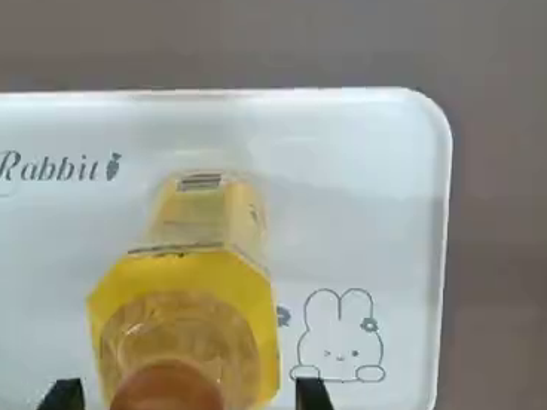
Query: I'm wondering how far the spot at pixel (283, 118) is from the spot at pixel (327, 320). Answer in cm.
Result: Approximately 12.7 cm.
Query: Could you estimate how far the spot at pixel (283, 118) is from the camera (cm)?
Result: I'd say 32.8 cm.
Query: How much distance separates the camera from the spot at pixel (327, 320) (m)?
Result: The depth is 0.358 m.
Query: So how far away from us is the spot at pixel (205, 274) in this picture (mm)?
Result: The depth is 174 mm.
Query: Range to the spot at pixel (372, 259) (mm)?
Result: I'd say 350 mm.
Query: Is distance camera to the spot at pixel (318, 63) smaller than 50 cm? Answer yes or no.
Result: yes
